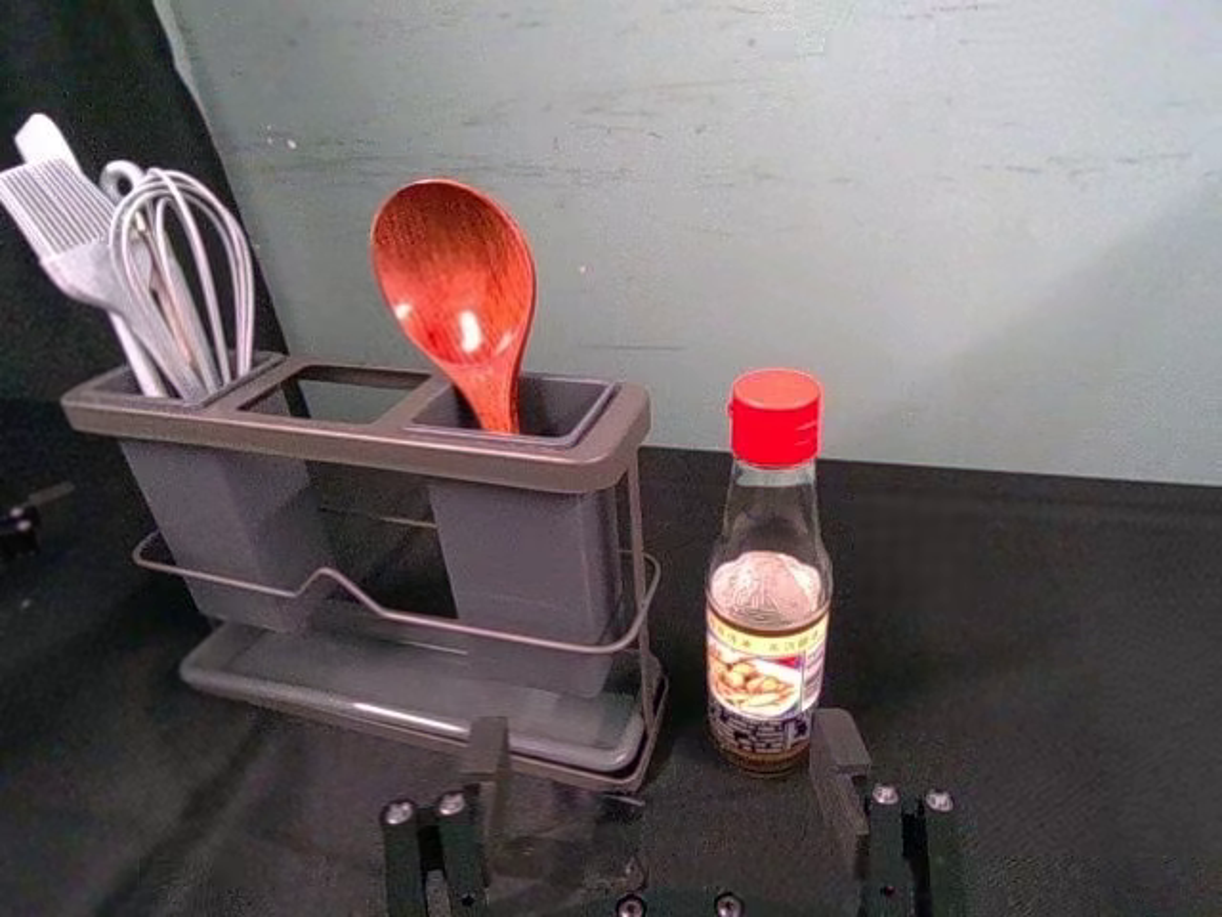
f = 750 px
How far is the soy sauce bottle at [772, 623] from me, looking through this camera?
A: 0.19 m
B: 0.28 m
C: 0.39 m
B
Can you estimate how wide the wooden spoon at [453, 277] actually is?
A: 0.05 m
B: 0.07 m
B
